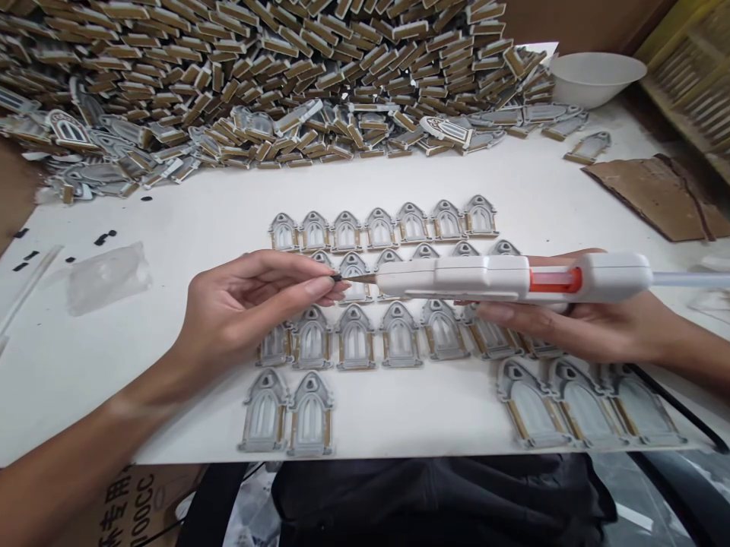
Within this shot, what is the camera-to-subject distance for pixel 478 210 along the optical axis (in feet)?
0.91

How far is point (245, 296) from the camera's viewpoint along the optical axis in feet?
0.62

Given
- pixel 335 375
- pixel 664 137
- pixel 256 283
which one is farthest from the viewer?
pixel 664 137

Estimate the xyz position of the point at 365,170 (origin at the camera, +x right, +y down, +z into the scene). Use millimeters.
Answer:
(2, -193, 332)

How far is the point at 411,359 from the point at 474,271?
0.479ft

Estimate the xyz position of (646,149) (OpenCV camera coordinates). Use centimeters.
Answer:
(35.8, -21.1, 28.9)

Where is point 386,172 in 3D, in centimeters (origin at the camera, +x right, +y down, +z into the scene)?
(3.0, -18.5, 32.5)

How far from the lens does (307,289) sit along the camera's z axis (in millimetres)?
158

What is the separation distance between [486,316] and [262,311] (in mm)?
131

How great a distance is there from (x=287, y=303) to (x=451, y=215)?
227 millimetres

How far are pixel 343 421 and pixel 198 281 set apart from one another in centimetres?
18.5

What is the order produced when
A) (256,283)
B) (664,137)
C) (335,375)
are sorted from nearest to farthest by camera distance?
(256,283)
(335,375)
(664,137)

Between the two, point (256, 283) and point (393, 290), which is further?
point (256, 283)

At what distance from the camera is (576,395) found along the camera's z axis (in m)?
0.18

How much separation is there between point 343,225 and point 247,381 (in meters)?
0.23

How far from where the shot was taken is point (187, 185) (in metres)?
0.36

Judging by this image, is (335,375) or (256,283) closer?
(256,283)

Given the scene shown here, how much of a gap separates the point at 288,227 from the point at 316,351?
191 millimetres

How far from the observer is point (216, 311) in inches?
6.28

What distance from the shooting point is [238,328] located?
0.480ft

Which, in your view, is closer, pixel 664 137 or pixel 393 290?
pixel 393 290

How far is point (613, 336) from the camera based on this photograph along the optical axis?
0.12 metres

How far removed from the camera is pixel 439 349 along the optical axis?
21.4 cm
